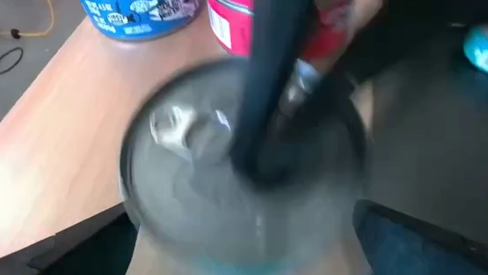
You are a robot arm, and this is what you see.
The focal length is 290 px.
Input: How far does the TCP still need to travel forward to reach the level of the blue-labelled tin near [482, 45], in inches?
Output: 9.4
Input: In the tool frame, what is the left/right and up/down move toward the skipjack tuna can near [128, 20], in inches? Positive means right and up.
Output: (-2.6, 3.0)
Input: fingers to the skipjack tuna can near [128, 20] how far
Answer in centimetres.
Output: 13.7
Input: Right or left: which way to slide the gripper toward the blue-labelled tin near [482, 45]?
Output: right
